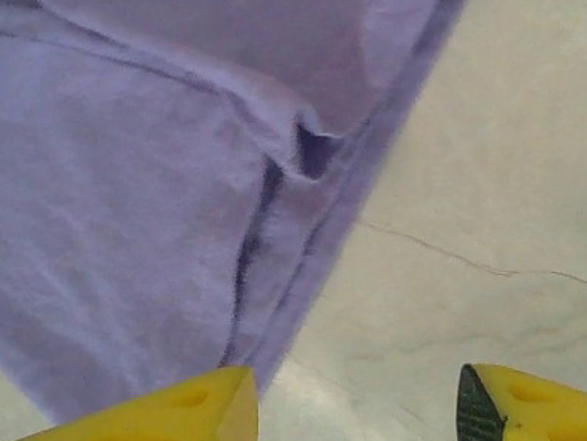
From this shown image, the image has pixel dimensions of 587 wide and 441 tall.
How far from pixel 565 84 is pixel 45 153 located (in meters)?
0.205

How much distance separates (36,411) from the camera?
25.6 cm

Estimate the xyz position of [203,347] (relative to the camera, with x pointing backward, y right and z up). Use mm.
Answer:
(-206, -30, -42)

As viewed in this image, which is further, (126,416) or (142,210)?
(142,210)

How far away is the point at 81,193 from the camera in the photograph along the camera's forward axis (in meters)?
0.243

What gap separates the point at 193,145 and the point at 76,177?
0.199 feet

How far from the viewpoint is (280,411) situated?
7.75 inches

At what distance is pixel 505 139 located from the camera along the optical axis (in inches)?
6.25

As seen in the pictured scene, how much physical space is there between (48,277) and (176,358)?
0.075 metres

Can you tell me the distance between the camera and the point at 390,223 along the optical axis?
0.578 feet

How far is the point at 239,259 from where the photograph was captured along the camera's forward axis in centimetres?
20.0

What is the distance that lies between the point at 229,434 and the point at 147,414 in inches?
0.43

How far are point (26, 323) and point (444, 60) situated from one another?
20.0cm

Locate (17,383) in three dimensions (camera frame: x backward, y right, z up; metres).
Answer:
(-0.259, -0.114, -0.067)

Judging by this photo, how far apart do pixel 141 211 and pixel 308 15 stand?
9.5 centimetres

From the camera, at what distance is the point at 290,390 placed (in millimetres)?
195

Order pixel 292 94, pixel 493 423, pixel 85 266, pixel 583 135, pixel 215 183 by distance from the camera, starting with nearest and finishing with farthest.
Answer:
pixel 493 423 < pixel 583 135 < pixel 292 94 < pixel 215 183 < pixel 85 266

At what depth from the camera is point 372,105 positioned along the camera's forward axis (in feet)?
0.585

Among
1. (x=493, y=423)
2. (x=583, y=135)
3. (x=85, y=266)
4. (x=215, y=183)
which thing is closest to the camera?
(x=493, y=423)

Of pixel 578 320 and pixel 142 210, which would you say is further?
pixel 142 210

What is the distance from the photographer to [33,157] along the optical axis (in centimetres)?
25.8

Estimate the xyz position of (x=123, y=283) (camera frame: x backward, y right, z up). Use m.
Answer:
(-0.228, -0.063, -0.023)

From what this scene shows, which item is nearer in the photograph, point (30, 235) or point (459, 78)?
point (459, 78)
